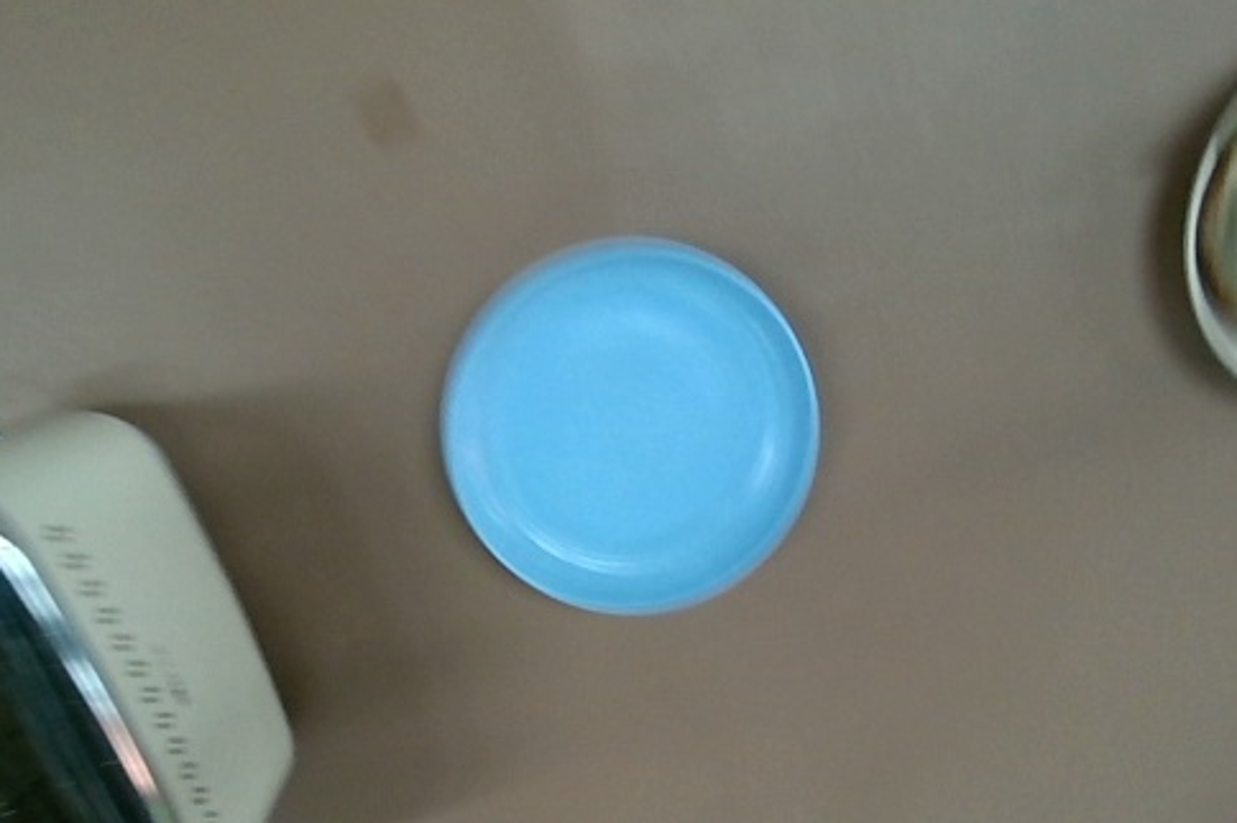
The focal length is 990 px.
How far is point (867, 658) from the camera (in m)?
0.60
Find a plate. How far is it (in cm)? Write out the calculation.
Pixel: (630, 430)
Edge pixels: (463, 510), (799, 342)
Span in the image = sqrt((799 - 463)^2 + (510 - 342)^2) = 376 px
Physical span ≈ 19.9 cm
Depth = focal length * physical span / span in the image = 990 * 19.9 / 376 = 52.4 cm
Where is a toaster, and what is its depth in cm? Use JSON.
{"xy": [11, 732], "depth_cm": 42.2}
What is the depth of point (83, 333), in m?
0.53
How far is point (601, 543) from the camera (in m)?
0.56
